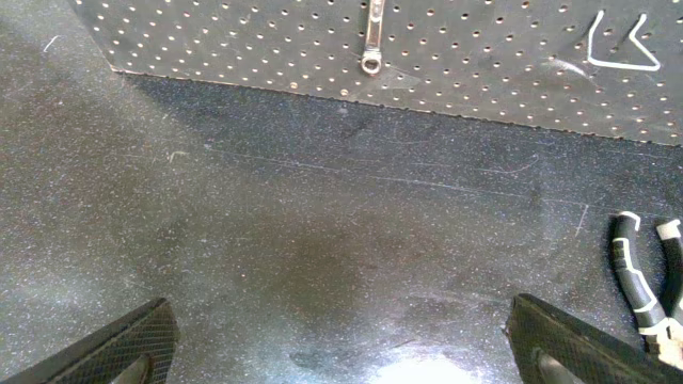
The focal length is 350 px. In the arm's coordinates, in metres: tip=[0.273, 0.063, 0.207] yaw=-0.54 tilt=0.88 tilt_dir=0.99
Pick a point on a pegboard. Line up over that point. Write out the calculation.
Pegboard: pixel (485, 58)
Going straight down, the gripper lands at: (336, 334)
Error right in the image ≈ 0.117 m
Error up in the image ≈ 0.218 m
Image right, in the arm's axes = (cos(yaw), sin(yaw)) = (cos(-0.54), sin(-0.54)) = (0.858, -0.514)
Image up, in the arm's axes = (-sin(yaw), cos(yaw)) = (0.514, 0.858)
Move = error right × image right + error up × image up = 0.117 × (0.858, -0.514) + 0.218 × (0.514, 0.858) = (0.212, 0.127) m
Target = tip + move = (0.273, 0.063) + (0.212, 0.127) = (0.485, 0.190) m
Distance to move = √(0.212² + 0.127²) = 0.247 m
Lined up to begin with (within 0.02 m)? 0.247 ≥ 0.02, so no
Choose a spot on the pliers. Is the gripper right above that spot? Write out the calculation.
Pliers: pixel (657, 314)
Going straight down, the gripper lands at: (336, 334)
Error right in the image ≈ 0.244 m
Error up in the image ≈ 0.023 m
Image right, in the arm's axes = (cos(yaw), sin(yaw)) = (cos(-0.54), sin(-0.54)) = (0.858, -0.514)
Image up, in the arm's axes = (-sin(yaw), cos(yaw)) = (0.514, 0.858)
Move = error right × image right + error up × image up = 0.244 × (0.858, -0.514) + 0.023 × (0.514, 0.858) = (0.221, -0.106) m
Target = tip + move = (0.273, 0.063) + (0.221, -0.106) = (0.494, -0.043) m
Distance to move = √(0.221² + (-0.106)²) = 0.245 m
Lined up (within 0.02 m)? 0.245 ≥ 0.02, so no
